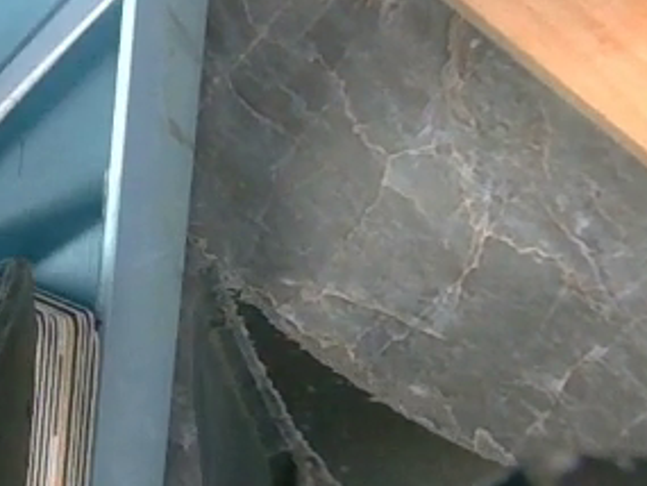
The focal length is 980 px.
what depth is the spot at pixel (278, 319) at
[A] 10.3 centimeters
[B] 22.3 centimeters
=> B
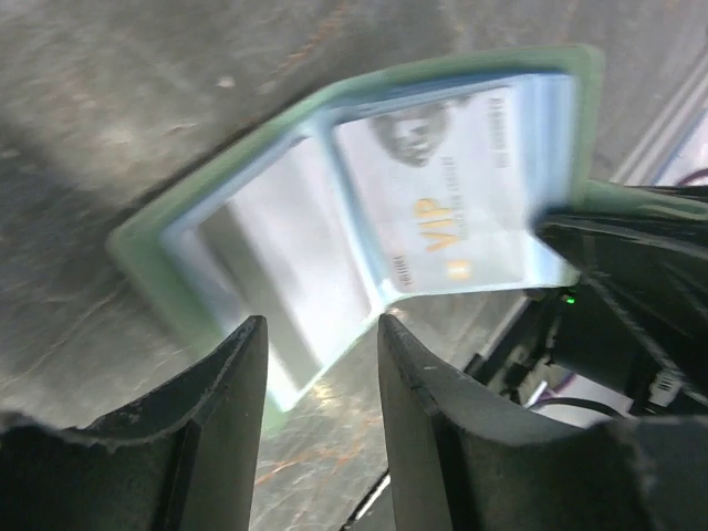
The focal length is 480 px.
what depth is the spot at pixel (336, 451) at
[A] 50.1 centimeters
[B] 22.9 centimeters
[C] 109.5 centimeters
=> B
